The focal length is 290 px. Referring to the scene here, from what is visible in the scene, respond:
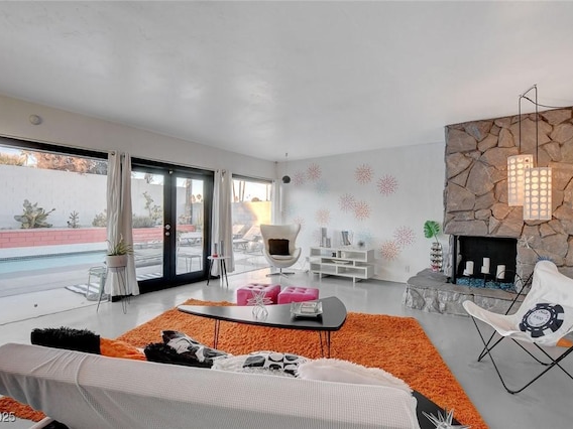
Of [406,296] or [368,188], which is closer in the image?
[406,296]

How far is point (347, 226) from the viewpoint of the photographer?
630 cm

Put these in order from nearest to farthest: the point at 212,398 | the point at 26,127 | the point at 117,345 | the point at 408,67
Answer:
the point at 212,398 < the point at 117,345 < the point at 408,67 < the point at 26,127

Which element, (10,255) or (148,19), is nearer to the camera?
(148,19)

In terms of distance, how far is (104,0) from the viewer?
1.77 metres

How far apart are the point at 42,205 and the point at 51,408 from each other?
3711 mm

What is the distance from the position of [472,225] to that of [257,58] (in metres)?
3.57

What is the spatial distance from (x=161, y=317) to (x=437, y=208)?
4.76 m

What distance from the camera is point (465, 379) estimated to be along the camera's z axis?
2.34 meters

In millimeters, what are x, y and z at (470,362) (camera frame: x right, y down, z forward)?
(1617, 1299, 2607)

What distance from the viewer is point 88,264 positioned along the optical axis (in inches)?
164

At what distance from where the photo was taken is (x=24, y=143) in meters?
3.42

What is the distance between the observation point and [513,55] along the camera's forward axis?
2.41m

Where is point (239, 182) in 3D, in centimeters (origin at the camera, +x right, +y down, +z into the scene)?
(-107, -72, 665)

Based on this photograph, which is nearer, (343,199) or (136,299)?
(136,299)

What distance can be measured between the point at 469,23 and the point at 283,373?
2432 mm

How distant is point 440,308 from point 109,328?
4.04 meters

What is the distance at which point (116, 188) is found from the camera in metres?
4.11

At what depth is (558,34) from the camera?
2.13m

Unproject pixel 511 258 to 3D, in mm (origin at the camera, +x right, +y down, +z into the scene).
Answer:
(3105, 605, 4099)

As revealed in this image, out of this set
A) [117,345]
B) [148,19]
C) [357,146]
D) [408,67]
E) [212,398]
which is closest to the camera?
[212,398]

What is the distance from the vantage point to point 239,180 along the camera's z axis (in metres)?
6.58

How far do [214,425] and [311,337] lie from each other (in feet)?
7.57
